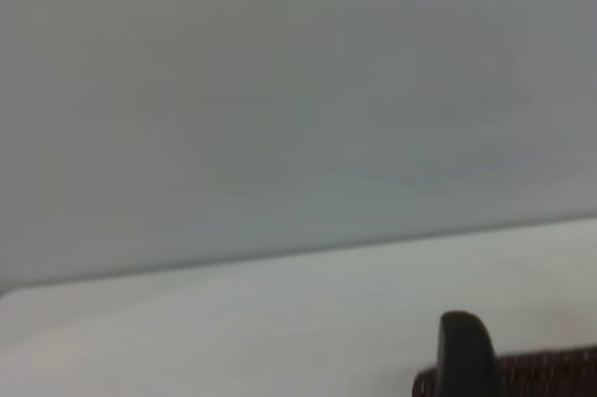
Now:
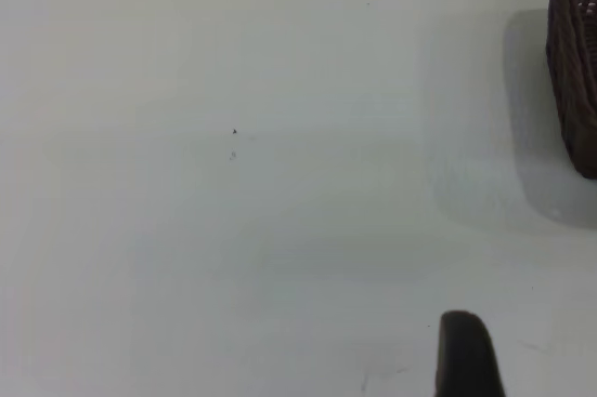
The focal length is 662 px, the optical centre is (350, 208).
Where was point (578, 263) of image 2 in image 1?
out of view
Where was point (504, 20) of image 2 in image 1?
out of view
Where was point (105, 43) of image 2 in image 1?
out of view
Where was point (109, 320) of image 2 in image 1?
out of view
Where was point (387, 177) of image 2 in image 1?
out of view
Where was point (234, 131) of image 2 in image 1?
out of view
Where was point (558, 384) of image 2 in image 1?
out of view
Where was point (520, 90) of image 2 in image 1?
out of view
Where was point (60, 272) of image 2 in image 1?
out of view
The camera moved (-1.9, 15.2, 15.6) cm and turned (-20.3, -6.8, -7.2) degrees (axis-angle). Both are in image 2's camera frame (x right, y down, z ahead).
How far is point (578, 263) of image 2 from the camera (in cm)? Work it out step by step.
Match in image 1: out of view, so can't triangulate
Depth ≈ 45.6 cm
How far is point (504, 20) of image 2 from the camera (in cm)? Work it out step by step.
Match in image 1: out of view, so can't triangulate
Depth ≈ 56.2 cm
